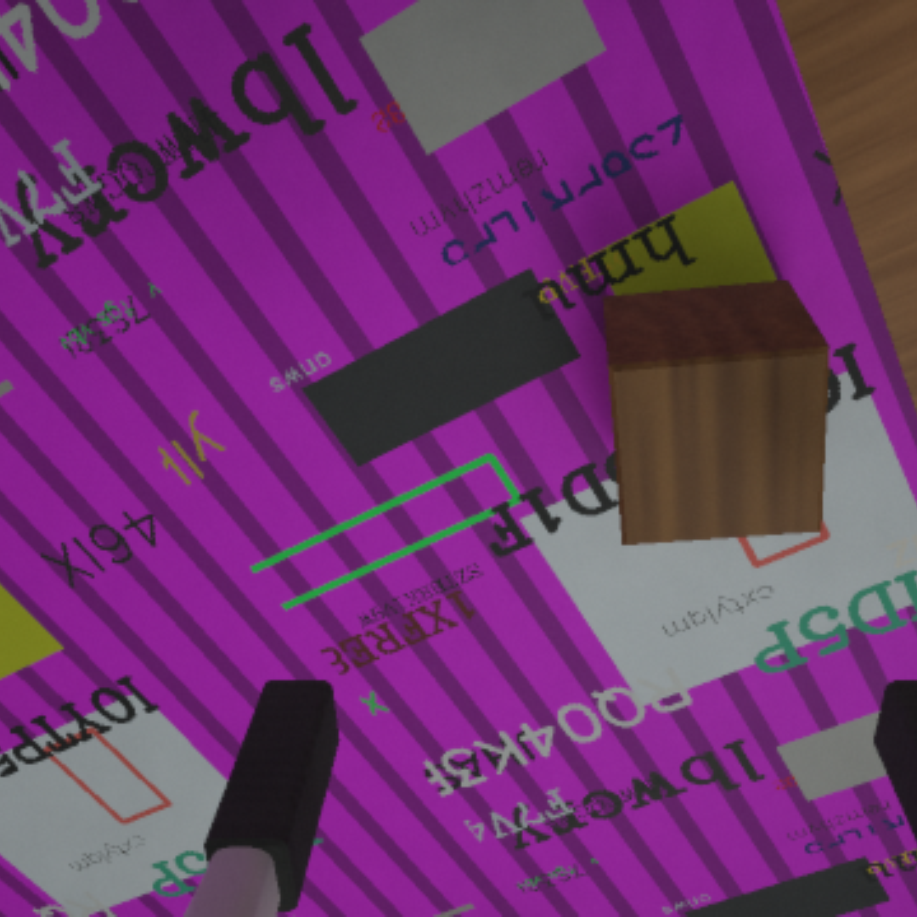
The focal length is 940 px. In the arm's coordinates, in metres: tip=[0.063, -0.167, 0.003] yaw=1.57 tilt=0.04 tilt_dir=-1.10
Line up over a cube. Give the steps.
Cube: at (717, 411)
Where the gripper would land: (597, 455)
Error right in the image ≈ 0.017 m
Error up in the image ≈ 0.027 m
Image right, in the arm's axes = (cos(yaw), sin(yaw)) = (cos(1.57), sin(1.57)) = (0.001, 1.000)
Image up, in the arm's axes = (-sin(yaw), cos(yaw)) = (-1.000, 0.001)
Move = error right × image right + error up × image up = 0.017 × (0.001, 1.000) + 0.027 × (-1.000, 0.001) = (-0.027, 0.017) m
Goal = tip + move = (0.063, -0.167) + (-0.027, 0.017) = (0.036, -0.150) m
Distance to move = √((-0.027)² + 0.017²) = 0.032 m
Lined up to begin with (within 0.02 m)? 0.032 ≥ 0.02, so no
